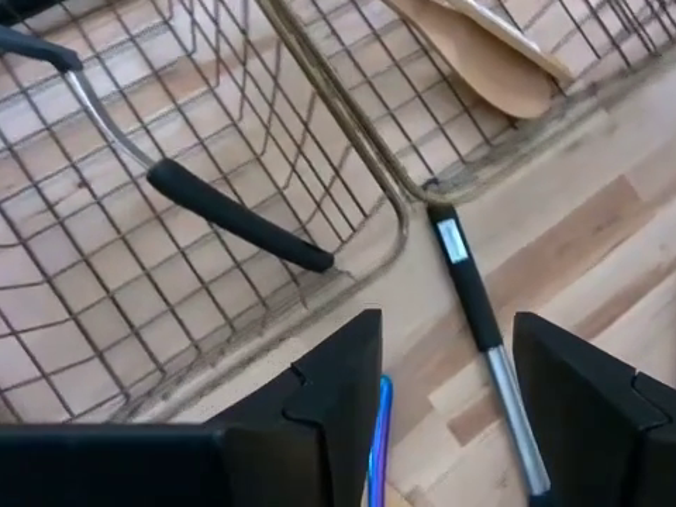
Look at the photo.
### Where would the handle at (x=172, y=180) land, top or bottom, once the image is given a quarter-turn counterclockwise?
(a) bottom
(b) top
(a) bottom

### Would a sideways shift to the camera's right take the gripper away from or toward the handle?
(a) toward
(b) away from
(b) away from

